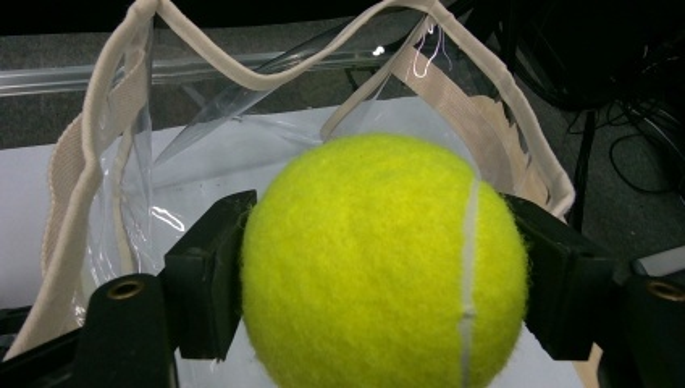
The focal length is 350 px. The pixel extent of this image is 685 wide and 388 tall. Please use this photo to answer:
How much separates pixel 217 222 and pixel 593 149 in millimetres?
1616

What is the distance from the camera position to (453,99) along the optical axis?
0.882ft

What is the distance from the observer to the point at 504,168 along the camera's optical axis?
232 mm

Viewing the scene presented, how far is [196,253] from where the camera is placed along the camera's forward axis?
6.7cm

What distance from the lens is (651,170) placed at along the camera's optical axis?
1344 millimetres

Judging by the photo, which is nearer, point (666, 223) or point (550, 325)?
point (550, 325)

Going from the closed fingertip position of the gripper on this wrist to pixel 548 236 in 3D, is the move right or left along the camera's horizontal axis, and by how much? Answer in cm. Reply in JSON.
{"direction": "right", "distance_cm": 3.6}

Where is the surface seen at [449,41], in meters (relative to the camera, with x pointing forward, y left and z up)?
(0.261, -0.081, 0.114)

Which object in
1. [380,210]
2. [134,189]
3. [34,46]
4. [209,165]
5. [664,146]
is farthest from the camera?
[664,146]

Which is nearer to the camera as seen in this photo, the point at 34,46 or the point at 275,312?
the point at 275,312

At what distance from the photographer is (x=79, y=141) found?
0.547 feet

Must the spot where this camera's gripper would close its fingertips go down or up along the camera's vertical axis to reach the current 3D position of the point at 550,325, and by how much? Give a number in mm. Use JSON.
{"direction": "down", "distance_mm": 21}

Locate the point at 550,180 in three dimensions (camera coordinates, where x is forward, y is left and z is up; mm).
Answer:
(162, -96, 6)

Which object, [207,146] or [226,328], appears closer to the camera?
[226,328]

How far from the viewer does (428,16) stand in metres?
0.257

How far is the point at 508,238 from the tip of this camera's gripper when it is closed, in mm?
50

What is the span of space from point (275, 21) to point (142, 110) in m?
1.076

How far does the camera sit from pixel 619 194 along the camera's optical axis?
1265 millimetres

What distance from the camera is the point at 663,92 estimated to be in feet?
4.769

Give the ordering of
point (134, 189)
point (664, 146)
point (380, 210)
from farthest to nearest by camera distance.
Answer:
1. point (664, 146)
2. point (134, 189)
3. point (380, 210)

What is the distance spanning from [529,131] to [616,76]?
4.945 ft

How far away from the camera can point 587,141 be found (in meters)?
1.326

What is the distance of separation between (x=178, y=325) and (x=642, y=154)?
1.793m

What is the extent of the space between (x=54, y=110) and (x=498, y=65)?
1292 mm

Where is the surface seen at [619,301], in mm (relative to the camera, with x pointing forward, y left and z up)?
(65, -52, -20)

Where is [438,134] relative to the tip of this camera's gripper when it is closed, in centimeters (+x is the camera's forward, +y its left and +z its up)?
(29.7, -10.4, 7.5)

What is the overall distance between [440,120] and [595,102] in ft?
4.307
